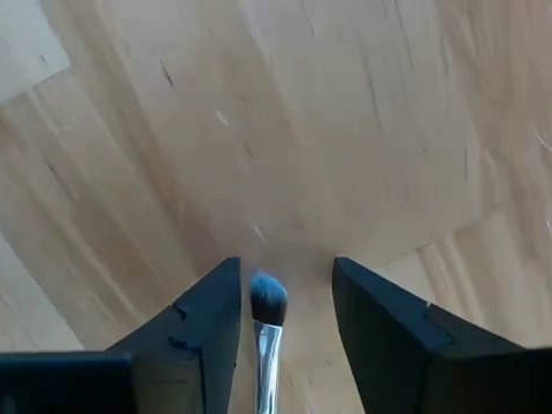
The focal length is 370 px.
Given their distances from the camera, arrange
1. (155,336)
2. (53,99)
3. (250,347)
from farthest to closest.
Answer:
(250,347), (53,99), (155,336)

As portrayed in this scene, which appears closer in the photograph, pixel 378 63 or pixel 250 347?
pixel 378 63

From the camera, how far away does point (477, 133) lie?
0.105m

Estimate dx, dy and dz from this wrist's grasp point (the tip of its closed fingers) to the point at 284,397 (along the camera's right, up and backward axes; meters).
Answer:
(-0.003, -0.046, -0.016)

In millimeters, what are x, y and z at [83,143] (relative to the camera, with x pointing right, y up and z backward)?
(-52, 17, -97)

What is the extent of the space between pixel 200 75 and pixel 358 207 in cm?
5.7

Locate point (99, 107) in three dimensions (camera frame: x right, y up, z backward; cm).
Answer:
(-4.7, 2.6, -9.5)

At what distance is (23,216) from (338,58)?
0.097m

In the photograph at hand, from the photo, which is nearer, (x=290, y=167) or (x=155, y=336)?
(x=155, y=336)

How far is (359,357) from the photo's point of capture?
8.6 centimetres

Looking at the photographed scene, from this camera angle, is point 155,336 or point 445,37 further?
point 445,37

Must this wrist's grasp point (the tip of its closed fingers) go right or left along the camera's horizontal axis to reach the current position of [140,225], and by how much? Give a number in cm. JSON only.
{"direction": "left", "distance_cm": 4.4}

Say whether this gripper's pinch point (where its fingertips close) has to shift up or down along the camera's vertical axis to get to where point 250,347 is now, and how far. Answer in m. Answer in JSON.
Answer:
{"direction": "down", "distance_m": 0.027}

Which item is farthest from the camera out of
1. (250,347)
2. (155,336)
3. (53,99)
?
(250,347)

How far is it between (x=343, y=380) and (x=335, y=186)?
0.218 feet

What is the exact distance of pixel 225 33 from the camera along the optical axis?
0.093 m

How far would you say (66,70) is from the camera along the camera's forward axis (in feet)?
0.302

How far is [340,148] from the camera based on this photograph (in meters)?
0.103

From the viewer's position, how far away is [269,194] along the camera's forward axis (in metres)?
0.105

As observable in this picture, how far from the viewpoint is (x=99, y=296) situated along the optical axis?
0.110 meters

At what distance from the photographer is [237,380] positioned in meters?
0.122

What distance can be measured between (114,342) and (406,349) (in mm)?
90

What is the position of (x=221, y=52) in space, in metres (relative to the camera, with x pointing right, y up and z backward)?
(-0.014, 0.040, -0.094)

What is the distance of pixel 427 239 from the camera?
4.44 inches

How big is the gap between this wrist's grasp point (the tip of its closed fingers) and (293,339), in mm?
26

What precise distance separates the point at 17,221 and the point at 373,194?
102 millimetres

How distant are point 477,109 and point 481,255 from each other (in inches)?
1.73
